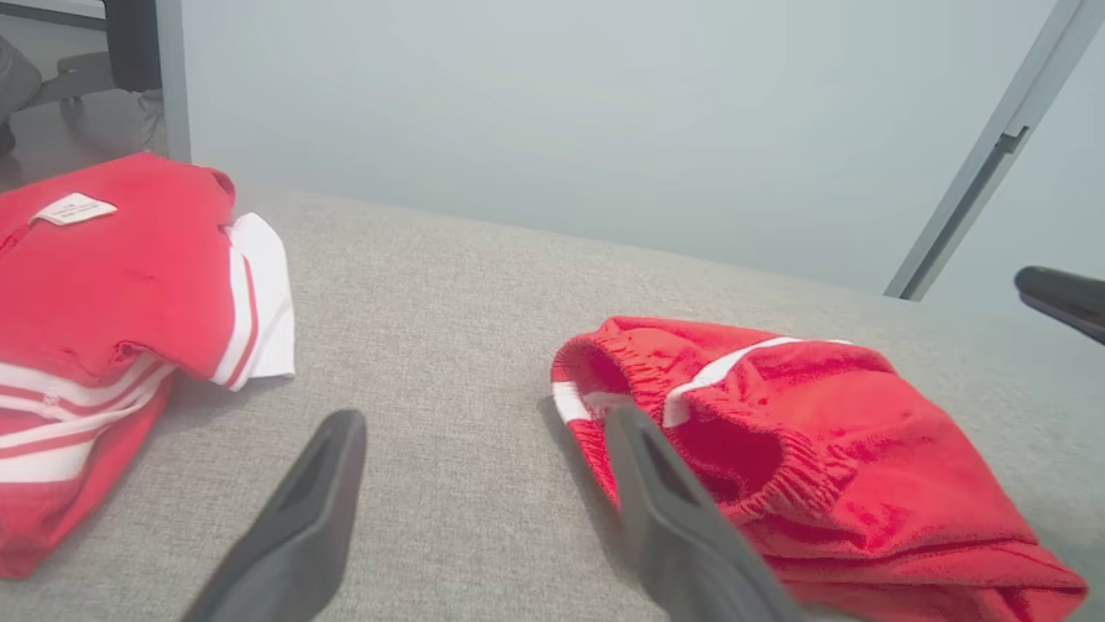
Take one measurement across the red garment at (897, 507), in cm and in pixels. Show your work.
Real size ≈ 20.5 cm
Endpoints: (576, 337), (1078, 604)
Size in pixels = √((1078 − 576)² + (604 − 337)²) = 569 px
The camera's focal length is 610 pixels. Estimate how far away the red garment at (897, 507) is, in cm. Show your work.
Depth = focal length × real size / size in pixels = 610 × 20.5 / 569 = 22.0 cm
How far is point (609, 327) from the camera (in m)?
0.268
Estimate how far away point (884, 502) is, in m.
0.207
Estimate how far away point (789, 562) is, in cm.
21.1
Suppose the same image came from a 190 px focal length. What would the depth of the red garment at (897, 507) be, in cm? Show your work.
Depth = focal length × real size / size in pixels = 190 × 20.5 / 569 = 6.8 cm
